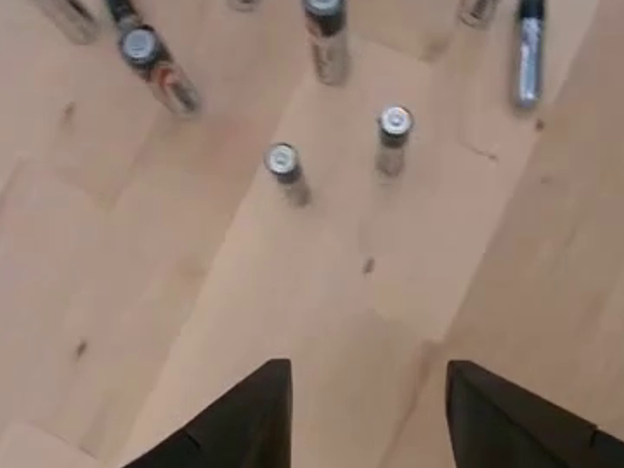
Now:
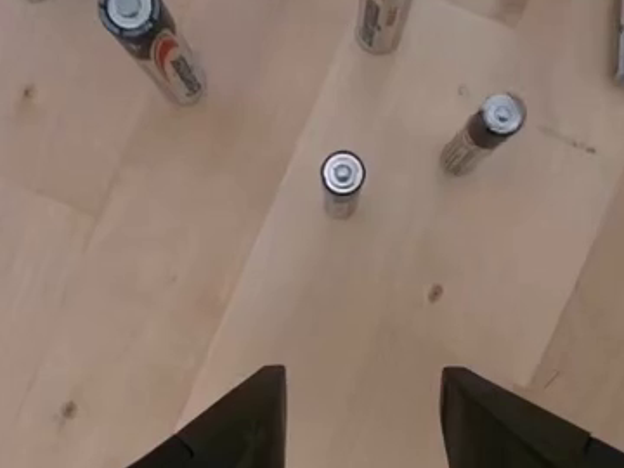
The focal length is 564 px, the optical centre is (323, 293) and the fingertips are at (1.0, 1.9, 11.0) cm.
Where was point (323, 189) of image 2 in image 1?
[271, 174]
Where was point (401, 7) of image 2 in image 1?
[336, 47]
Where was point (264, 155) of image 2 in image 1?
[242, 157]
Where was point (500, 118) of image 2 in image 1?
[393, 124]
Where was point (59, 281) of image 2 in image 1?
[82, 251]
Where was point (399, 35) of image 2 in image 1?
[346, 71]
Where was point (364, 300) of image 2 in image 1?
[314, 270]
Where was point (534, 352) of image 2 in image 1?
[447, 316]
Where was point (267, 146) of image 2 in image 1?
[245, 151]
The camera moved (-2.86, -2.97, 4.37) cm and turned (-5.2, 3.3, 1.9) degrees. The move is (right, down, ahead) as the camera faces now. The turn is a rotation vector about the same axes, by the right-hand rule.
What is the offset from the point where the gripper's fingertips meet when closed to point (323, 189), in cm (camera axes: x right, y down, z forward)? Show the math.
In image 1: (271, 174)
Lens distortion: small
With the camera's turn undone = (271, 174) rotated by (5.2, -3.3, -1.9) degrees = (231, 121)
Shift in x = 231 - 323 = -92 px
Pixels from centre = 231 - 323 = -92 px
Depth = (focal length × move right - pixels from centre × move ahead) / shift = (564 × (-2.86) - (-92) × 4.37) / (-92) = (-1613.04 - (-402.04)) / (-92) = -1211 / (-92) = 13.2 cm
Right of the camera = (x - centre x) × depth / focal length = (323 - 323) × 13.2 / 564 = 0.0 cm
Down from the camera = (y - centre y) × depth / focal length = (189 - 293) × 13.2 / 564 = -2.4 cm
Offset = (right, down, depth) - fingertips = (0.0, -2.4, 13.2) - (1.0, 1.9, 11.0) = (-1.0, -4.3, 2.2) cm
If I closed now, would that point be between the fingertips? no
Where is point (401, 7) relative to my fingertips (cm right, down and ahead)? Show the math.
In image 1: (336, 47)
Lens distortion: small
With the camera's turn undone = (336, 47) rotated by (5.2, -3.3, -1.9) degrees = (294, -17)
Shift in x = 294 - 401 = -107 px
Pixels from centre = 294 - 323 = -29 px
Depth = (focal length × move right - pixels from centre × move ahead) / shift = (564 × (-2.86) - (-29) × 4.37) / (-107) = (-1613.04 - (-126.73)) / (-107) = -1486.31 / (-107) = 13.9 cm
Right of the camera = (x - centre x) × depth / focal length = (401 - 323) × 13.9 / 564 = 1.9 cm
Down from the camera = (y - centre y) × depth / focal length = (7 - 293) × 13.9 / 564 = -7.0 cm
Offset = (right, down, depth) - fingertips = (1.9, -7.0, 13.9) - (1.0, 1.9, 11.0) = (0.9, -8.9, 2.9) cm
If I closed now, would that point be between the fingertips? no
